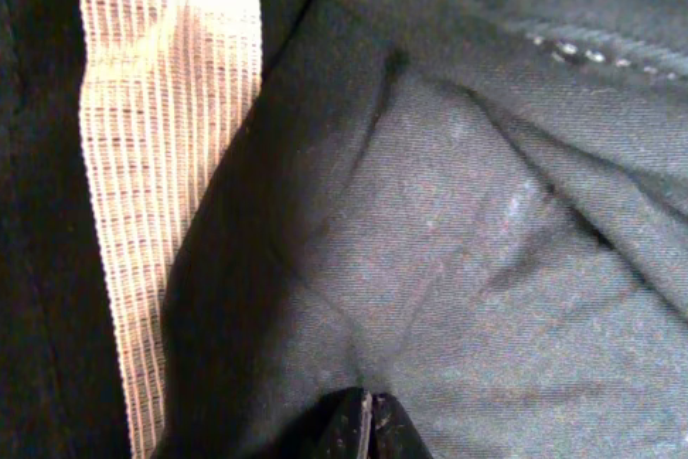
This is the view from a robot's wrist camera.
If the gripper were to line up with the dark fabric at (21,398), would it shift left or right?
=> left
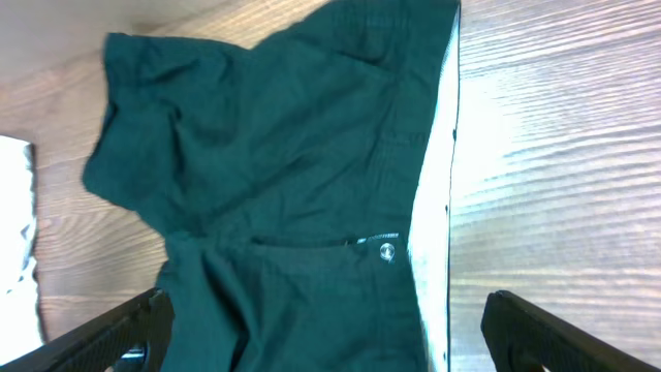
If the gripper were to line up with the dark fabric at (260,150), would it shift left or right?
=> left
